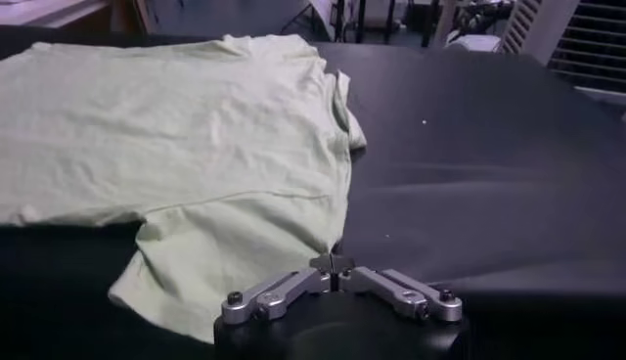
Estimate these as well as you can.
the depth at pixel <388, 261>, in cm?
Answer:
27.9
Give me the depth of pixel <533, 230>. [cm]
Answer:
31.4
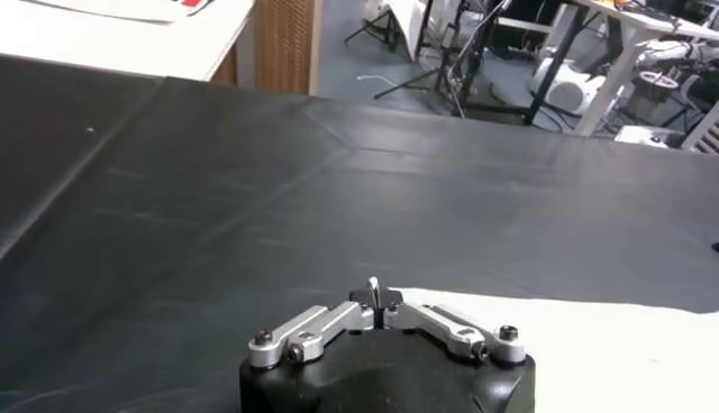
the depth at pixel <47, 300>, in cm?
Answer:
18.9
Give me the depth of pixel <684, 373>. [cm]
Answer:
22.1
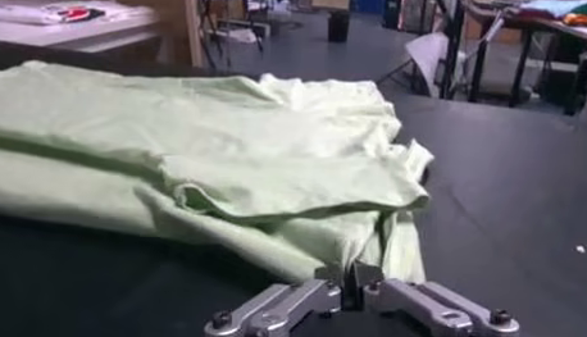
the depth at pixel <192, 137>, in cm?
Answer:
41.0
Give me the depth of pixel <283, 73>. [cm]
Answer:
375.2
